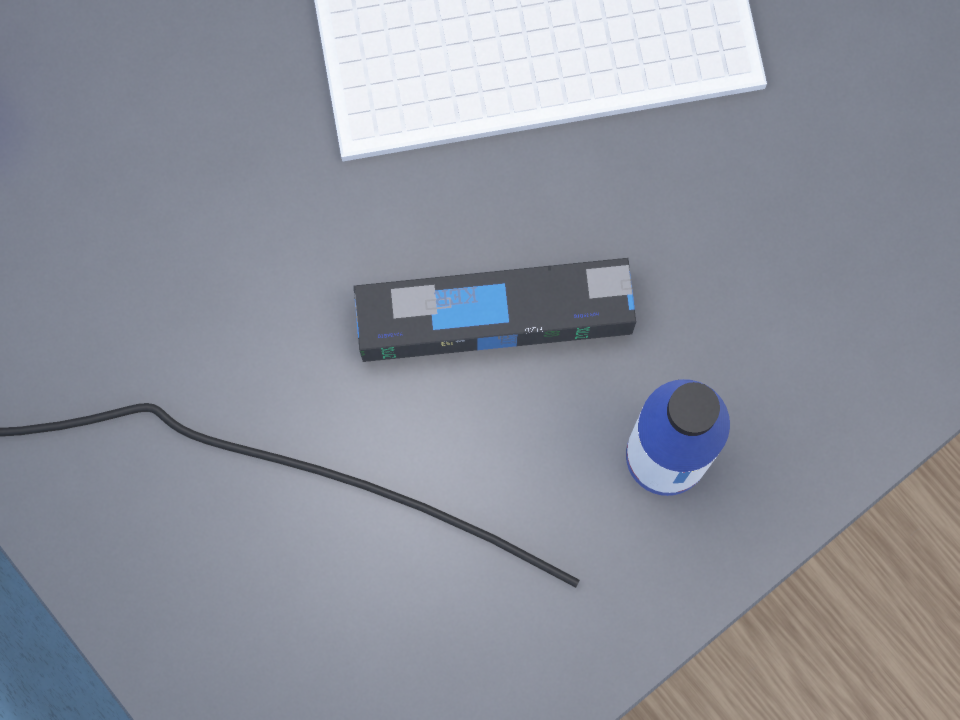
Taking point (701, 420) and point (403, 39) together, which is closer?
point (701, 420)

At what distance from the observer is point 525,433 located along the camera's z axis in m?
1.307

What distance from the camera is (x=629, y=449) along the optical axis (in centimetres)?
127.0

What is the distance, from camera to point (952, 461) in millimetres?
2257

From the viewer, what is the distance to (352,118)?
1.336m

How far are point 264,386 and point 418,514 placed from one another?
0.137m

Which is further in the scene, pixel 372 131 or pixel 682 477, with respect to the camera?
pixel 372 131

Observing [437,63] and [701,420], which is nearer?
[701,420]

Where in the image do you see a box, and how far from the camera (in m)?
[494, 309], 1.285 m

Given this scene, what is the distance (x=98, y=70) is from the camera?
4.467ft

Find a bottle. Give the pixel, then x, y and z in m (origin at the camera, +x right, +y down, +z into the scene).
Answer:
[677, 437], at (0.118, 0.046, 1.152)

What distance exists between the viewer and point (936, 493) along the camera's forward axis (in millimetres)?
2249

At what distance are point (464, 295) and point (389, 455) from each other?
120 mm

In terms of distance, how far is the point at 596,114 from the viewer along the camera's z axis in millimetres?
1344

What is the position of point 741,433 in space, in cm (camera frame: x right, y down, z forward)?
(17.7, 5.0, 130.6)

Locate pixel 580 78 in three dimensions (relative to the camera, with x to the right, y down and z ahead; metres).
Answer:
(0.070, -0.196, 1.341)

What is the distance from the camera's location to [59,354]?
131.9 cm

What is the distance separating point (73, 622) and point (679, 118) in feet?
1.772

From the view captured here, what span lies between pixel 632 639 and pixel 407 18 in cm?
45.7
